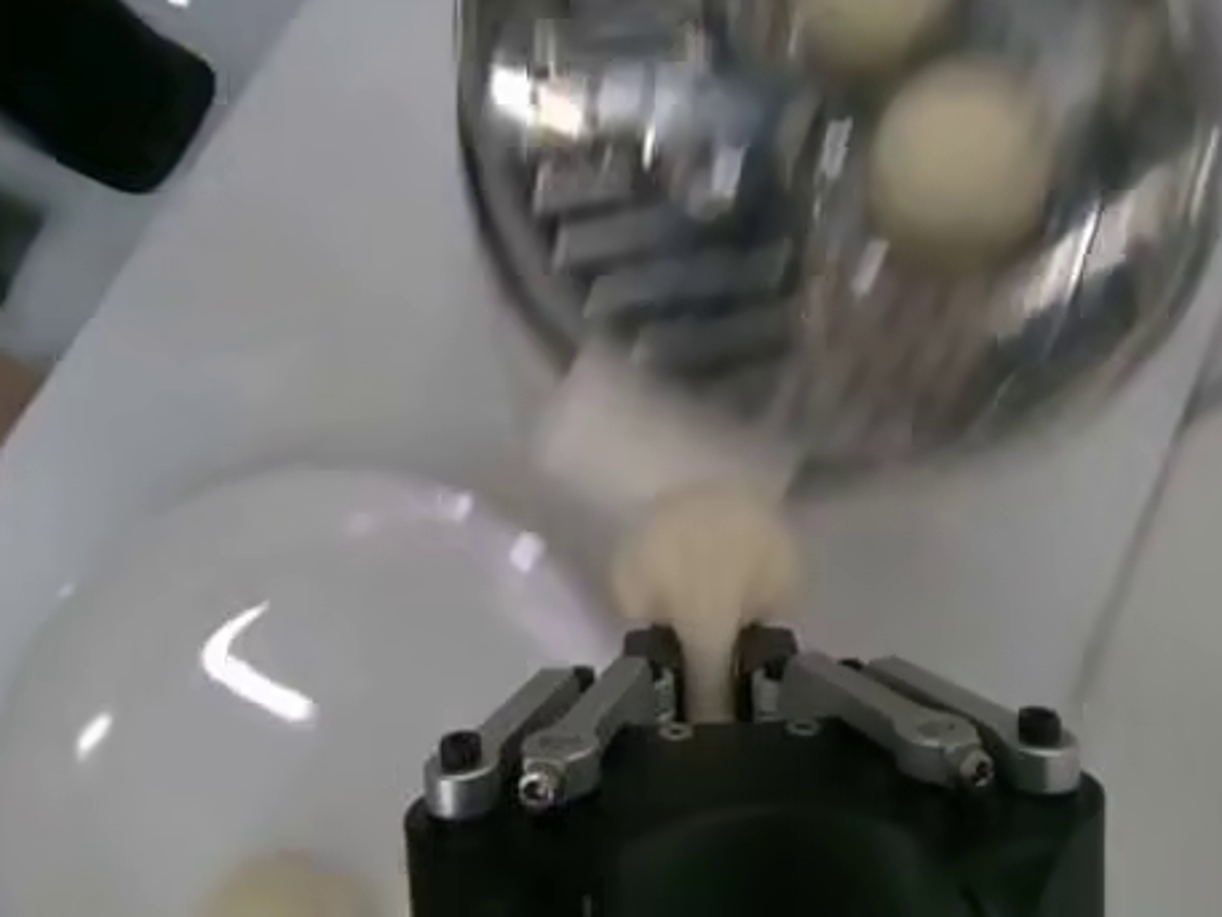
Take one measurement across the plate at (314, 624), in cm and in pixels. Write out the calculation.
True size ~ 19.2 cm
Edges: (296, 471), (296, 851)
Apparent size = 851 - 471 = 380 px
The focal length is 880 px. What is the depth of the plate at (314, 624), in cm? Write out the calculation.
Distance = focal length * true size / apparent size = 880 * 19.2 / 380 = 44.5 cm
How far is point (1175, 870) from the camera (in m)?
0.556
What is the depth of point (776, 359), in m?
0.365
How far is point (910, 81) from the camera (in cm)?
36.9
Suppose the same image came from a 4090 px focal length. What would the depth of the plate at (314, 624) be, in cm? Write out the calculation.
Distance = focal length * true size / apparent size = 4090 * 19.2 / 380 = 206.7 cm
